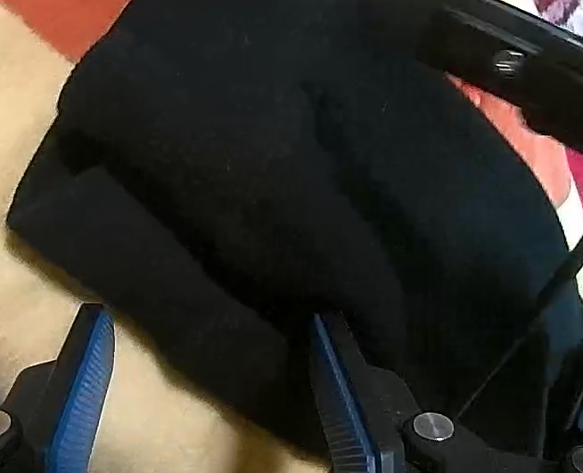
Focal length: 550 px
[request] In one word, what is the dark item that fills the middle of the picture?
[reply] Fabric
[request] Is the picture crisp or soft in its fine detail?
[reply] The picture is soft, with fine details looking blurry.
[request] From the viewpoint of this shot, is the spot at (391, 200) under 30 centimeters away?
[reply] Yes
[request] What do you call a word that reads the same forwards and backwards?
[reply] It is called a palindrome.
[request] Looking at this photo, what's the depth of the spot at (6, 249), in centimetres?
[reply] About 10.9 centimeters
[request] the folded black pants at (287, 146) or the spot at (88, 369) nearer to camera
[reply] The spot at (88, 369)
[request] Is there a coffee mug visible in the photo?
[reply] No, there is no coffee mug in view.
